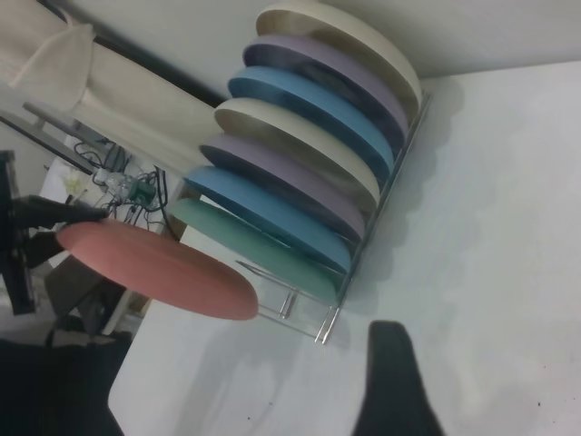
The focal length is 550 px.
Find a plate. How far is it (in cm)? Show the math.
Location: (281, 88)
Edge pixels: (242, 71), (392, 158)
Span in the image = √((392 − 242)² + (158 − 71)²) = 173 px
Real span ≈ 16.4 cm
Depth = focal length × real span ÷ span in the image = 550 × 16.4 ÷ 173 = 52.1 cm
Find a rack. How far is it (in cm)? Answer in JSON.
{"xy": [295, 299], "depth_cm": 67.0}
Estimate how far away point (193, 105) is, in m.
1.002
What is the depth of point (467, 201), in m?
0.524
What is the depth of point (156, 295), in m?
0.434
